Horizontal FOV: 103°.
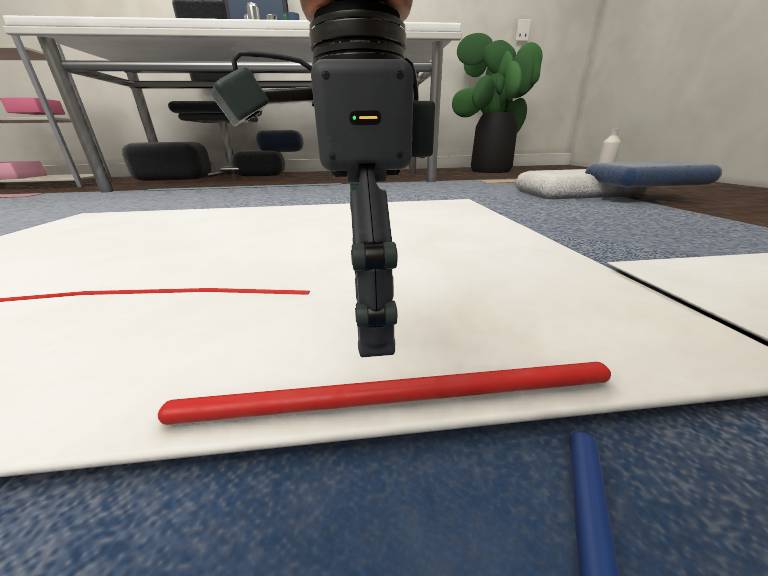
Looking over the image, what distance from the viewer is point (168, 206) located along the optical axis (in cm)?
153.1

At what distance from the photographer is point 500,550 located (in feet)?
0.779

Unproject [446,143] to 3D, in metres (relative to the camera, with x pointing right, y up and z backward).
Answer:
(0.660, 1.527, -3.220)

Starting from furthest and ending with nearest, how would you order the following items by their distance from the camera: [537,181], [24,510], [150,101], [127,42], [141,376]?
[150,101] → [127,42] → [537,181] → [141,376] → [24,510]

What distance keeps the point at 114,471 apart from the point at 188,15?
11.407 feet

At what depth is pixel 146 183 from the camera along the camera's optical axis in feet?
8.119

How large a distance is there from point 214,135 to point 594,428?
11.884 ft

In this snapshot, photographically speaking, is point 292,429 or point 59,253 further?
point 59,253

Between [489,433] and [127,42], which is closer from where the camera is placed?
[489,433]

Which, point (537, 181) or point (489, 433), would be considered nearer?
point (489, 433)

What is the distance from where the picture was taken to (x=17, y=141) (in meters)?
2.817

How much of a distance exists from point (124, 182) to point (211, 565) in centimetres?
329.3

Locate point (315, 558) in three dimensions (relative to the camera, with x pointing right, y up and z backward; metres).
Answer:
(-0.053, -0.208, -0.235)

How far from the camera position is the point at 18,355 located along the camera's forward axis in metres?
0.425

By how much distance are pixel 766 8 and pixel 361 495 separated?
10.530 ft

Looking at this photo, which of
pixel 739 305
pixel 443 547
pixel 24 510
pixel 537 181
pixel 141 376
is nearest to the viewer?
pixel 443 547

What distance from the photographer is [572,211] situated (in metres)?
1.286

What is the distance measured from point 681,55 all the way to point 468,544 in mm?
3427

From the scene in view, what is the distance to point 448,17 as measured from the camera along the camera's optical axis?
9.054 ft

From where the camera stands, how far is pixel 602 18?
2.846 meters

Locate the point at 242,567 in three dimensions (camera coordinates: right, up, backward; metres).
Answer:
(-0.107, -0.211, -0.230)

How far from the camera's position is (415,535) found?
0.247 metres

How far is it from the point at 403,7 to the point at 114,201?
7.049 feet
